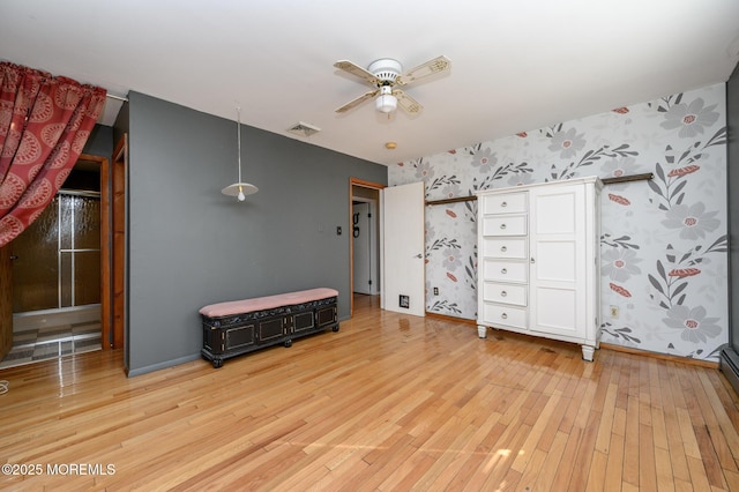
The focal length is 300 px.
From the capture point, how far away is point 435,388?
2318mm

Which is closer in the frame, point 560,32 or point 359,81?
point 560,32

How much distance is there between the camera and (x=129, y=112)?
8.36 feet

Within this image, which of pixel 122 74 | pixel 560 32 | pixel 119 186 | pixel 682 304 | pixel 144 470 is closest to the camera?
pixel 144 470

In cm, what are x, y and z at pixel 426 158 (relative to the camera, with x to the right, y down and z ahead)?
(88, -134, 461)

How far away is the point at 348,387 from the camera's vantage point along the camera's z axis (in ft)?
7.71

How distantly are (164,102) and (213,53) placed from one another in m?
1.01

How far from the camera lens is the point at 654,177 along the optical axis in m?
2.86

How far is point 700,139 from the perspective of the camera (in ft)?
8.73

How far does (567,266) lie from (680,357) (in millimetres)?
1251

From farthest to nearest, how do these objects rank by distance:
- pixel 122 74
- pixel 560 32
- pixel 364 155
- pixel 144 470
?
pixel 364 155, pixel 122 74, pixel 560 32, pixel 144 470

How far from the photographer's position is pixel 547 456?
1578 millimetres

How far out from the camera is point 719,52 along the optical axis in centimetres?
212

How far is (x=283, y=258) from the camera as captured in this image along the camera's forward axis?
364cm

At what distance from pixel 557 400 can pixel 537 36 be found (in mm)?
2476

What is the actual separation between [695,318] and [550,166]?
1.93m

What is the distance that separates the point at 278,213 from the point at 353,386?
2.16m

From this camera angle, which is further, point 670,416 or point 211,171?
point 211,171

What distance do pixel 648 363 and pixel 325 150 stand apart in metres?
4.18

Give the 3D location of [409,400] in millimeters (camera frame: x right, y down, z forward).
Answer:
(286, 1106, 2152)

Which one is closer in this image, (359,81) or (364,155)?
(359,81)

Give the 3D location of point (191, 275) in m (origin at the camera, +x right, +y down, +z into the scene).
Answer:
(-1.71, 0.28, 2.88)

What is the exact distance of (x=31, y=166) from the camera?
2.18 m
